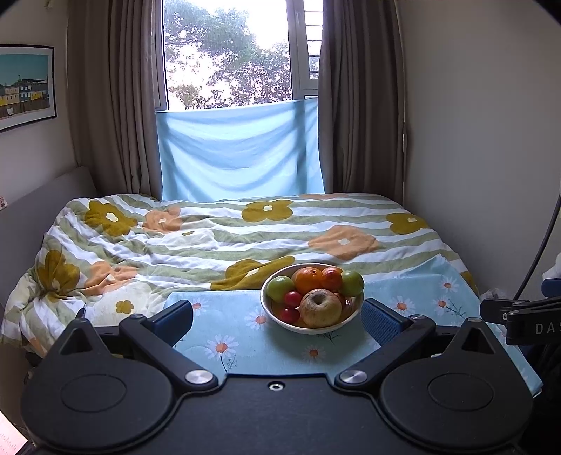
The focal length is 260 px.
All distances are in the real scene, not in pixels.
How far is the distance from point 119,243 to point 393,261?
1.19m

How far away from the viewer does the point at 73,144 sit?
4.184ft

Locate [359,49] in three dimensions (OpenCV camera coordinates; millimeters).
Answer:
(499, -1154, 1186)

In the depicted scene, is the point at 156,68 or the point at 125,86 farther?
the point at 156,68

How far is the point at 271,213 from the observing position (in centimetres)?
128.9

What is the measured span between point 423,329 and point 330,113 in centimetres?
155.9

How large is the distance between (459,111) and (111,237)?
173.4cm

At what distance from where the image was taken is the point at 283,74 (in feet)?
4.75

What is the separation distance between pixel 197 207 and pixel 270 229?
18.80 inches

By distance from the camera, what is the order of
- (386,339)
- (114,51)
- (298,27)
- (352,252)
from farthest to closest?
(298,27) > (114,51) > (352,252) > (386,339)

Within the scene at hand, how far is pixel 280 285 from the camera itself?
48.8 cm

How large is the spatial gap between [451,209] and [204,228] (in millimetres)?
1207

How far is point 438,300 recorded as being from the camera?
0.47 m

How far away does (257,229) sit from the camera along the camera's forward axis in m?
1.19

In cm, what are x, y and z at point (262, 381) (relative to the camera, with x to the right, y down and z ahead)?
(-0.4, 3.6, 6.2)

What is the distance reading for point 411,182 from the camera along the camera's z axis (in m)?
1.42

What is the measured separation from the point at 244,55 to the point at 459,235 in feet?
5.33

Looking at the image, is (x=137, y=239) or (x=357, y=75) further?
(x=357, y=75)

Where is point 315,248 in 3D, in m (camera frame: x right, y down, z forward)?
(0.151, 0.022, 1.014)

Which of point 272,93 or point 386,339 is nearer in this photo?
point 386,339

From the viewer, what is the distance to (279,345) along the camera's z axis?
0.42m

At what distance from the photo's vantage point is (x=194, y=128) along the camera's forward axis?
5.061ft

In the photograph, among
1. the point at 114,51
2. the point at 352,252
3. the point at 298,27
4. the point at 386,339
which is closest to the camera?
the point at 386,339
